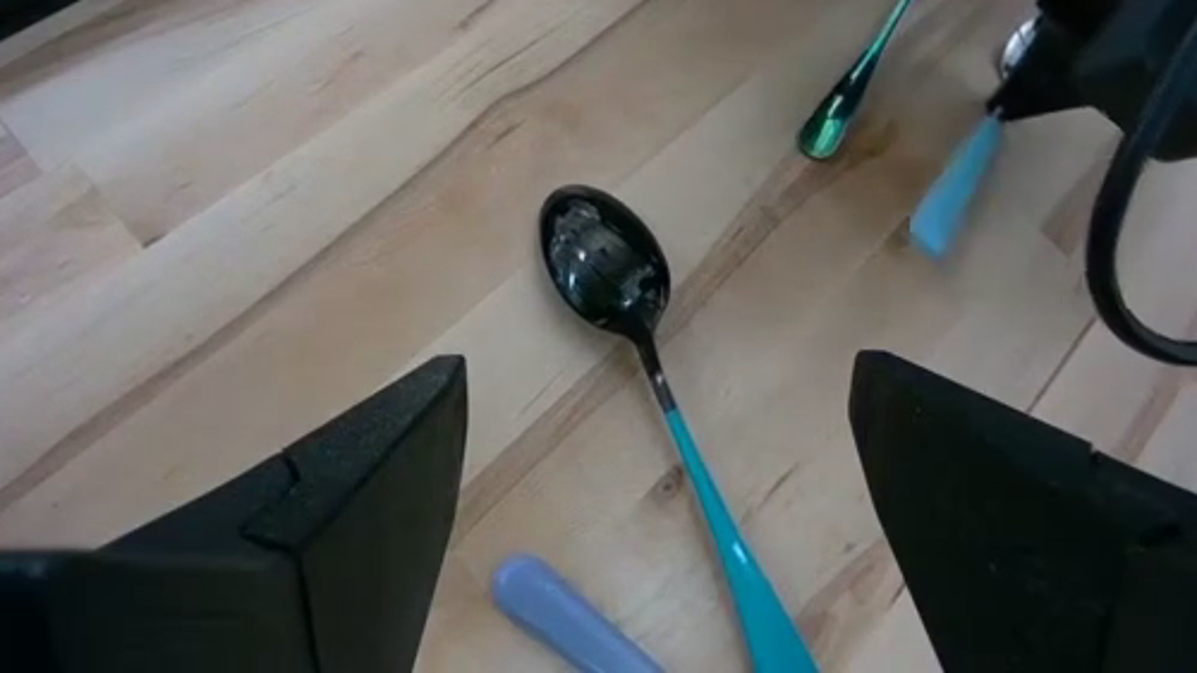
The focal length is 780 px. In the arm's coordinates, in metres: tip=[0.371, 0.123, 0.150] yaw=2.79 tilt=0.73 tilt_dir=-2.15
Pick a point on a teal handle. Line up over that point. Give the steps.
Teal handle: pixel (724, 528)
Going straight down, the gripper lands at: (528, 477)
Error right in the image ≈ 0.066 m
Error up in the image ≈ -0.016 m
Image right, in the arm's axes = (cos(yaw), sin(yaw)) = (cos(2.79), sin(2.79)) = (-0.939, 0.344)
Image up, in the arm's axes = (-sin(yaw), cos(yaw)) = (-0.344, -0.939)
Move = error right · image right + error up · image up = 0.066 · (-0.939, 0.344) + (-0.016) · (-0.344, -0.939) = (-0.056, 0.038) m
Target = tip + move = (0.371, 0.123) + (-0.056, 0.038) = (0.315, 0.161) m
Distance to move = √((-0.056)² + 0.038²) = 0.068 m
Lined up before the move (within 0.02 m)? 0.068 ≥ 0.02, so no
